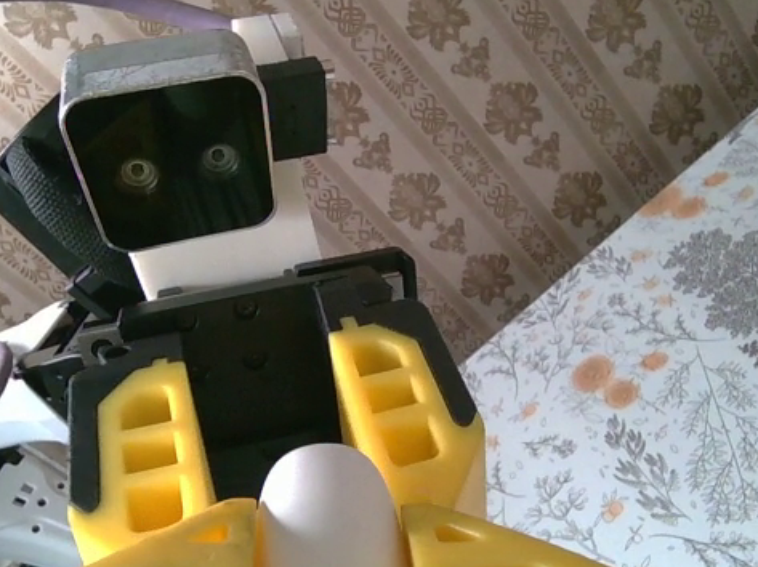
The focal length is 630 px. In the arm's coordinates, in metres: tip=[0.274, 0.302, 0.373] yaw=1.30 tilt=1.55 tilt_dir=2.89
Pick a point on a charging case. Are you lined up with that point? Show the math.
Charging case: at (324, 551)
Where the gripper would land if lowered vertically: (333, 532)
Error right in the image ≈ 0.007 m
Error up in the image ≈ -0.013 m
Image right, in the arm's axes = (cos(yaw), sin(yaw)) = (cos(1.30), sin(1.30)) = (0.267, 0.964)
Image up, in the arm's axes = (-sin(yaw), cos(yaw)) = (-0.964, 0.267)
Move = error right · image right + error up · image up = 0.007 · (0.267, 0.964) + (-0.013) · (-0.964, 0.267) = (0.014, 0.003) m
New position = tip + move = (0.274, 0.302) + (0.014, 0.003) = (0.288, 0.305) m
Length of the move = √(0.014² + 0.003²) = 0.014 m
Lined up (within 0.02 m)? 0.014 < 0.02, so yes
